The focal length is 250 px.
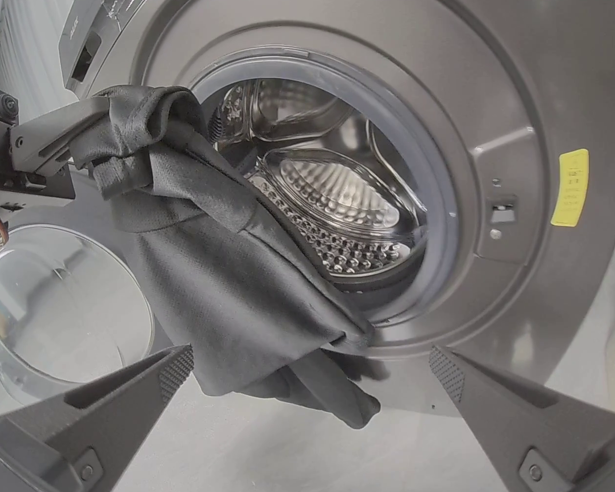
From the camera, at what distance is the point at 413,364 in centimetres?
32.1

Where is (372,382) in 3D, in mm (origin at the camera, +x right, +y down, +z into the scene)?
(111, 237, 408)

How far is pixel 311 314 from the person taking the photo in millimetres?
172

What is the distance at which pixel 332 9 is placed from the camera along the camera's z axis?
0.386ft

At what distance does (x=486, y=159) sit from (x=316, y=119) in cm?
40.1

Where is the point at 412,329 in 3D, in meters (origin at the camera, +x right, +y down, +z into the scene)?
(0.120, 0.098, 0.277)

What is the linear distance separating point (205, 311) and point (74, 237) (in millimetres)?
271

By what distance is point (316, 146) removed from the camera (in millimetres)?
512

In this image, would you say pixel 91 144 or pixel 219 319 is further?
pixel 219 319

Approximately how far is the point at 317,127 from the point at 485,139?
403 millimetres

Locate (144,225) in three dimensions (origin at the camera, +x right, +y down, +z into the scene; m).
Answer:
(-0.103, -0.011, 0.144)

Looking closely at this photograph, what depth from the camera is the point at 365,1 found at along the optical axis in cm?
10.7

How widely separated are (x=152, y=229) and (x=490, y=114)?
0.727 ft

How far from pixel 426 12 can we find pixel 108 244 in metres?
0.419

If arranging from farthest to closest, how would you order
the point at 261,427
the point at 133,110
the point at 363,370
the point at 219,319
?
the point at 261,427
the point at 363,370
the point at 219,319
the point at 133,110

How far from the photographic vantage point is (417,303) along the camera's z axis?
24.5 centimetres

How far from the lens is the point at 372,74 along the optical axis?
139mm

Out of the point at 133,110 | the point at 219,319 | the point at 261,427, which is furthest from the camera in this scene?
the point at 261,427

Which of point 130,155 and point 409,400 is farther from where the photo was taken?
point 409,400

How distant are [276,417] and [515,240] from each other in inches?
24.44

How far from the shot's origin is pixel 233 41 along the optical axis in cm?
15.6

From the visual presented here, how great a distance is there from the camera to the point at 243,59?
160 millimetres

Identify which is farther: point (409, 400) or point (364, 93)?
point (409, 400)
